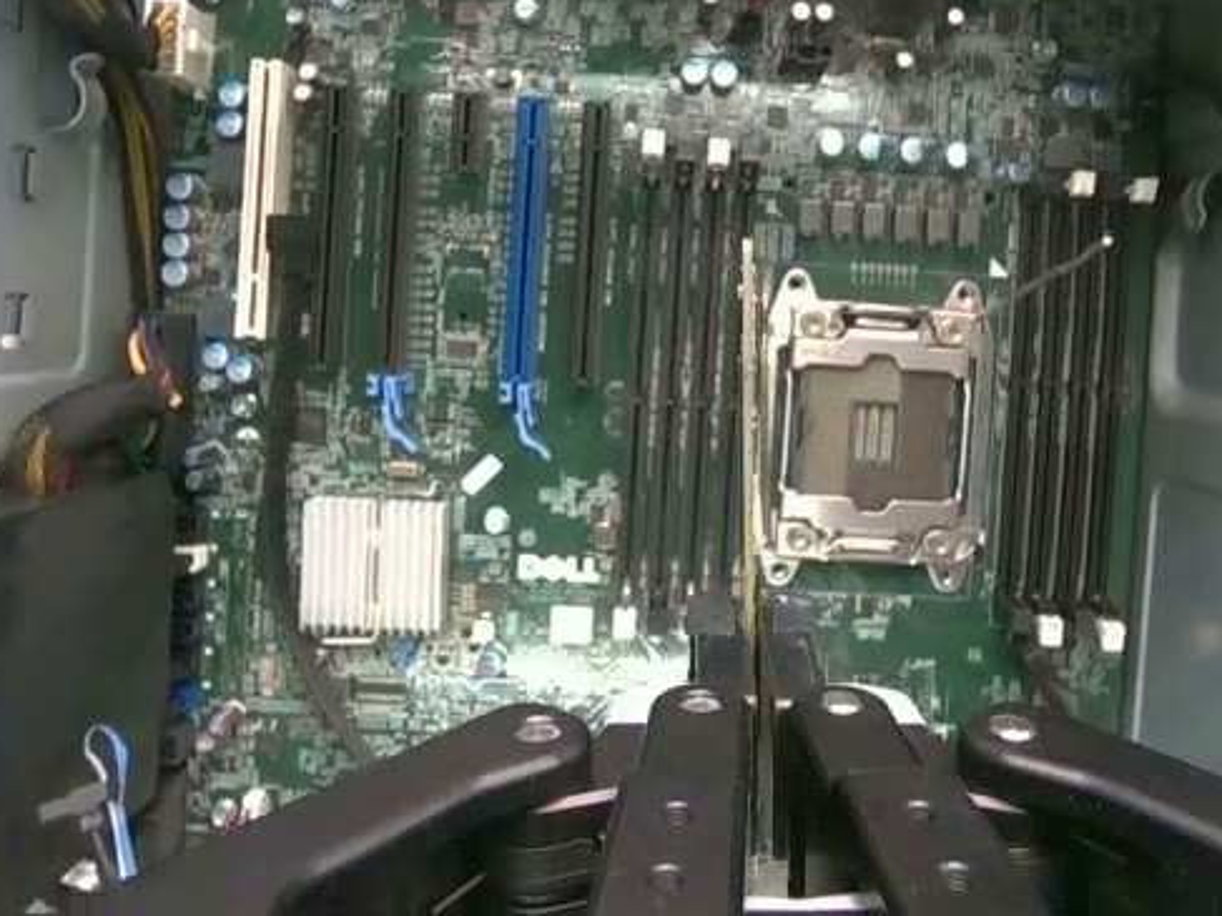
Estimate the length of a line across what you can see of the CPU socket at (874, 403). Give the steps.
Real size ≈ 8.4 cm
Endpoints: (870, 563), (878, 305)
Apparent size = √((878 − 870)² + (563 − 305)²) = 258 px
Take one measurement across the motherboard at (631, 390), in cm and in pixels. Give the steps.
Real size ≈ 30.3 cm
Endpoints: (201, 390), (1140, 390)
Apparent size = 1140 − 201 = 939 px
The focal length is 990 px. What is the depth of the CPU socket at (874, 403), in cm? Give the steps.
Depth = focal length × real size / apparent size = 990 × 8.4 / 258 = 32.2 cm
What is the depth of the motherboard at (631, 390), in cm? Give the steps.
Depth = focal length × real size / apparent size = 990 × 30.3 / 939 = 31.9 cm
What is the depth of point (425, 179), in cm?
31.8
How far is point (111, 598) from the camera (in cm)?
25.9
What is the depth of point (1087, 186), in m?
0.309
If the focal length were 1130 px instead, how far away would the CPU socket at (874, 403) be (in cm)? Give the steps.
Depth = focal length × real size / apparent size = 1130 × 8.4 / 258 = 36.8 cm
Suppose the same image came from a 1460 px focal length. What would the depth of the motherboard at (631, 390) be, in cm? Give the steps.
Depth = focal length × real size / apparent size = 1460 × 30.3 / 939 = 47.1 cm
